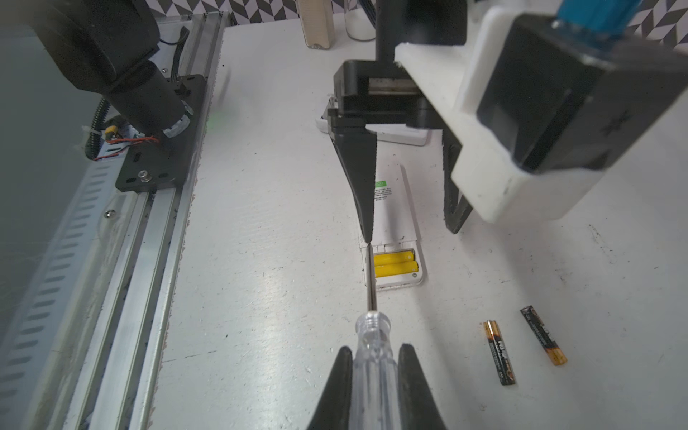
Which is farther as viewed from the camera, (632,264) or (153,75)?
(153,75)

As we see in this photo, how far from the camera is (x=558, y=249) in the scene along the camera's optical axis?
237mm

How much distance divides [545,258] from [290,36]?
0.534 m

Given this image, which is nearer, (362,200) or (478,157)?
(478,157)

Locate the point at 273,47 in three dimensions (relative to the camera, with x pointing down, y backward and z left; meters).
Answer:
(-0.306, -0.435, 0.170)

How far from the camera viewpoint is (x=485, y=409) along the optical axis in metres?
0.177

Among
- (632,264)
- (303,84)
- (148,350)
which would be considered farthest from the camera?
(303,84)

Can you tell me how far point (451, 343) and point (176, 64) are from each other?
1.705 ft

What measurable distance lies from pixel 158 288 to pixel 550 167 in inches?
11.78

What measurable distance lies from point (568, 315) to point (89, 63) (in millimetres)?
472

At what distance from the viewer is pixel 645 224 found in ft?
0.818

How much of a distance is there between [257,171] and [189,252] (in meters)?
0.111

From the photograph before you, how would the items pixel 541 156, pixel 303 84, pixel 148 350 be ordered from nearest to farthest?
pixel 541 156
pixel 148 350
pixel 303 84

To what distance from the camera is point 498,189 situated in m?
0.061

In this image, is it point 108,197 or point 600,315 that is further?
point 108,197

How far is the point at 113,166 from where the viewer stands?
0.295 m

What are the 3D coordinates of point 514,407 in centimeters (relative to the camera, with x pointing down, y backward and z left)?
(12.5, -17.7, -10.8)

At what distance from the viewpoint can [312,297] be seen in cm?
21.7

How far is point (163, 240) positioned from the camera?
24.8 cm

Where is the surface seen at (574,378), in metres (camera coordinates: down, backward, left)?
(0.109, -0.185, -0.159)

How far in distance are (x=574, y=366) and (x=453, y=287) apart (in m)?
0.103

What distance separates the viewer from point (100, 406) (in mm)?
181

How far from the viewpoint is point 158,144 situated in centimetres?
29.3
